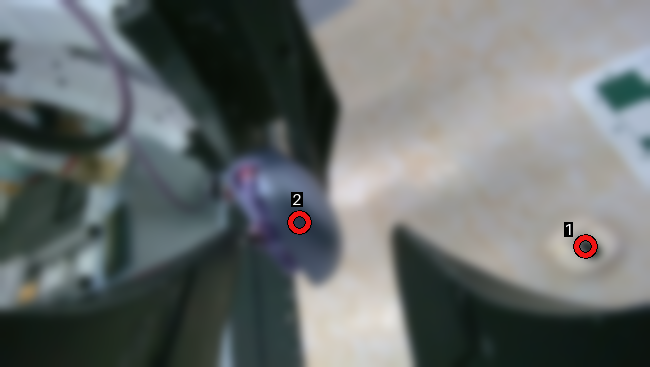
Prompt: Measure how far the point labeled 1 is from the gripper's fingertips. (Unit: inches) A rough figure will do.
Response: About 11 inches.

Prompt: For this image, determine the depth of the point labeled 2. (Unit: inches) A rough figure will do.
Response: About 5 inches.

